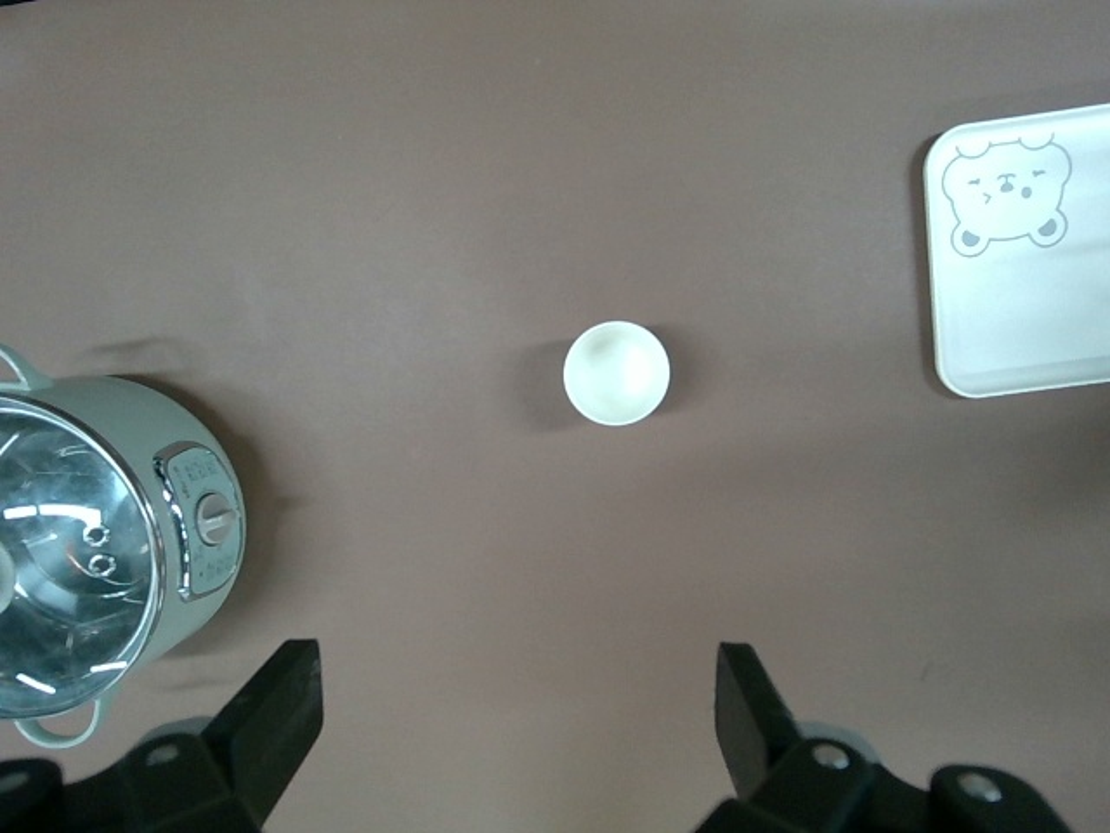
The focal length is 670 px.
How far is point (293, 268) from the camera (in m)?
0.578
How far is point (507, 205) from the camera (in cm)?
56.5
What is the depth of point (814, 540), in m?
0.590
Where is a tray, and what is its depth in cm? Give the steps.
Location: (1015, 186)
Edge pixels: (1017, 118), (1017, 391)
Apparent size = 391 − 118 = 273 px
Actual size ≈ 22.1 cm
Depth = focal length × actual size ÷ apparent size = 670 × 22.1 ÷ 273 = 54.2 cm
